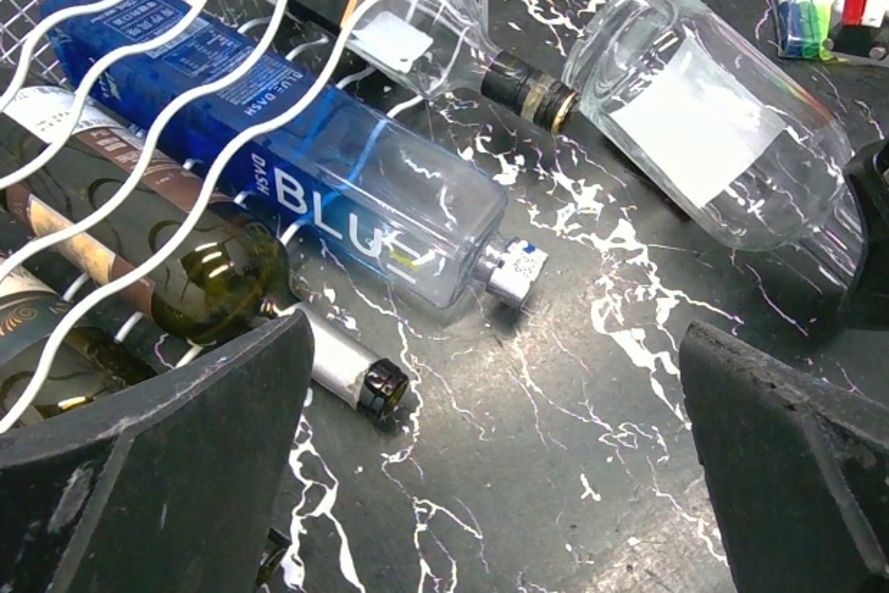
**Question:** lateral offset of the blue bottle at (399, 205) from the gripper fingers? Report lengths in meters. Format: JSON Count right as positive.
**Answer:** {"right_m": -0.049}

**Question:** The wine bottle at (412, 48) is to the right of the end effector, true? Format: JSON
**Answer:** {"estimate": false}

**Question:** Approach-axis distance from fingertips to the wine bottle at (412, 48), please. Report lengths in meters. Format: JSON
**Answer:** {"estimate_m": 0.250}

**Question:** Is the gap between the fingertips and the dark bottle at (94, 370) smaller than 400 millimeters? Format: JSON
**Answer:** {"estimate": true}

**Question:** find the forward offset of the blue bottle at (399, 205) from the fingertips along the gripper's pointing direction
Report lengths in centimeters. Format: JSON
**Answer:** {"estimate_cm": 13.9}

